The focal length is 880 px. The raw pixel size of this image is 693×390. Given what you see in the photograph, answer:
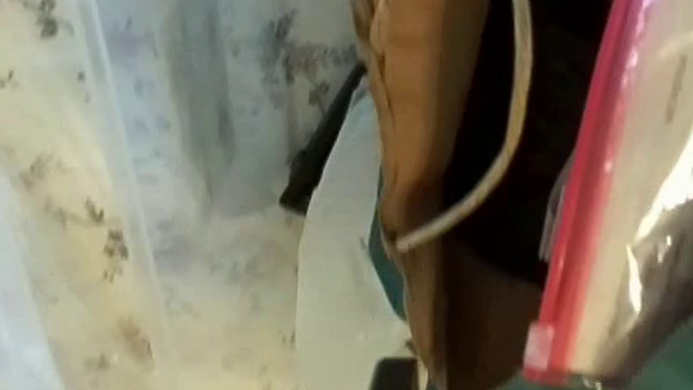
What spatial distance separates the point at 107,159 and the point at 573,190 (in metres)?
0.473

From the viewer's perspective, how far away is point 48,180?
692mm

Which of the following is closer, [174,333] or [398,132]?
[398,132]

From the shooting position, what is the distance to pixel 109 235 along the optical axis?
0.707m

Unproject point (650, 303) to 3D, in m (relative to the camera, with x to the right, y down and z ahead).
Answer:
(0.099, 0.035, 0.275)

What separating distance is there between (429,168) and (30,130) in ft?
1.409

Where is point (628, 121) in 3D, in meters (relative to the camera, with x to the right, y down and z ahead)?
(0.090, -0.024, 0.273)

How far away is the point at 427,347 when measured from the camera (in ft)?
1.070

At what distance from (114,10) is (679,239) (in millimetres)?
457

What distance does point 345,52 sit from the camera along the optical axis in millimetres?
642

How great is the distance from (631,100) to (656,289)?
62 mm

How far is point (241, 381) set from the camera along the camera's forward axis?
0.752 m

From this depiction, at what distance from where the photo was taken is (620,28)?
275mm

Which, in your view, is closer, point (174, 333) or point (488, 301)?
point (488, 301)

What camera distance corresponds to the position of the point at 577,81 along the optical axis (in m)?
0.346

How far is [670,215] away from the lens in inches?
10.76

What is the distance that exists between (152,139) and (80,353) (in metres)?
0.196

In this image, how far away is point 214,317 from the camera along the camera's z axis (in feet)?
2.406

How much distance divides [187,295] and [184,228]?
60 millimetres

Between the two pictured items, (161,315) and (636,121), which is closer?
(636,121)

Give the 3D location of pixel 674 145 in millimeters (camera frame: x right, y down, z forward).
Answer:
(105, -16, 272)
